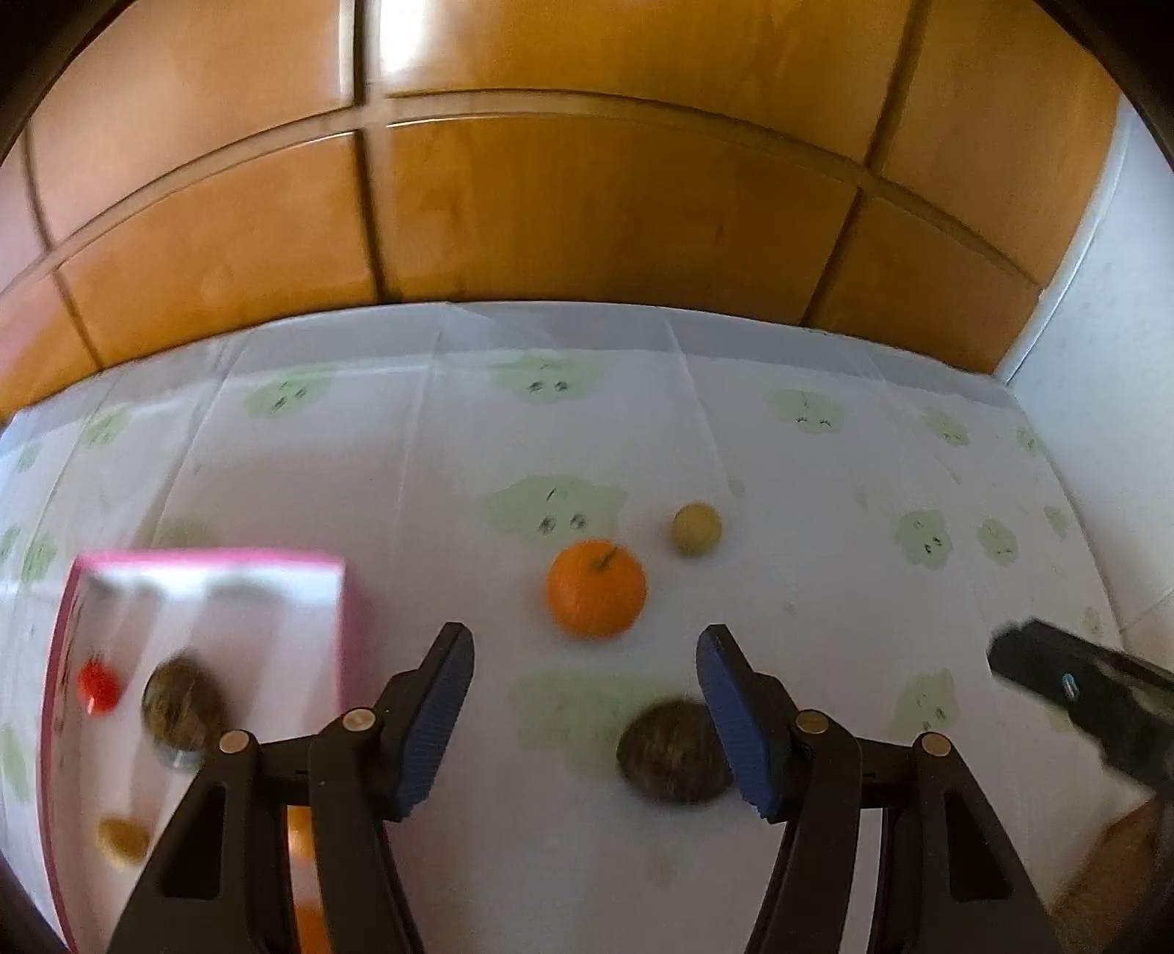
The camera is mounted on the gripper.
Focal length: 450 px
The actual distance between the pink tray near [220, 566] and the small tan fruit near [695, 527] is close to 0.214 m.
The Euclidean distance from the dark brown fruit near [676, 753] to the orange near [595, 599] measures 0.064 m.
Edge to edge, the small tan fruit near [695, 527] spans 0.025 m.
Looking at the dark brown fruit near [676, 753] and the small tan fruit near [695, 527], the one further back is the small tan fruit.
